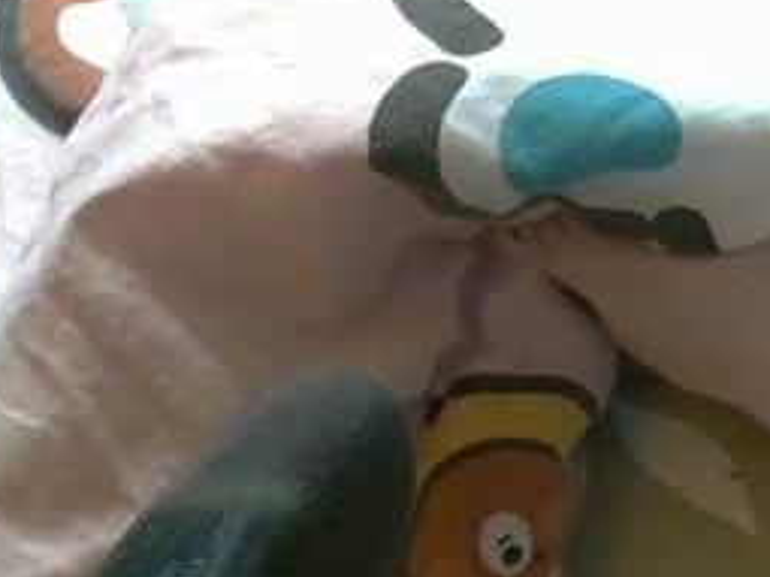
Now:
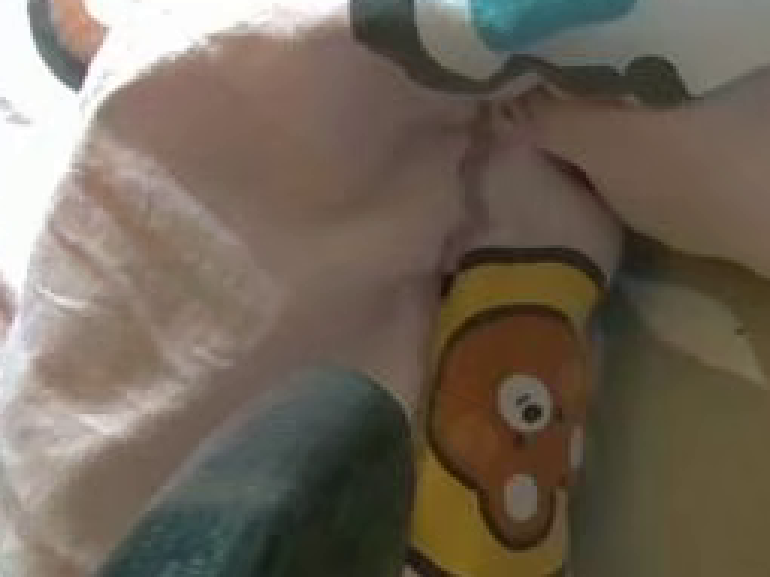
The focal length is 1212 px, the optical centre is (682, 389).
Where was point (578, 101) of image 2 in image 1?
[598, 238]
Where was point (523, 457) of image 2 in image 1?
out of view
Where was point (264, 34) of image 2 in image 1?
[270, 152]
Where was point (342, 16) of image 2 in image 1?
[359, 143]
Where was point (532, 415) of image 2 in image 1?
[512, 557]
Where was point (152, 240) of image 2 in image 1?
[123, 359]
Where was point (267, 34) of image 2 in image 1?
[273, 153]
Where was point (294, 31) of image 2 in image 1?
[304, 153]
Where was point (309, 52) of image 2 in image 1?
[318, 177]
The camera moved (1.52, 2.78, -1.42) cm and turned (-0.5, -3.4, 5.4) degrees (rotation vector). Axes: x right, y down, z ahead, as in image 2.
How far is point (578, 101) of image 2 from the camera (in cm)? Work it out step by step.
Same point in image 1: (598, 238)
Lens distortion: small
Corrected for the turn = (598, 238) rotated by (0.5, 3.4, -5.4) degrees = (656, 233)
Shift in y = 233 - 101 = 132 px
Pixels from centre = 233 - 389 = -156 px
Depth = (focal length × move down - pixels from centre × move ahead) / shift = (1212 × 2.78 - (-156) × (-1.42)) / 132 = (3369.36 - 221.52) / 132 = 3147.84 / 132 = 23.8 cm
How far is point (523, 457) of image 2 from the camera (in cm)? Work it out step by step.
Same point in image 1: out of view, so can't triangulate
Depth by eye ≈ 25.0 cm
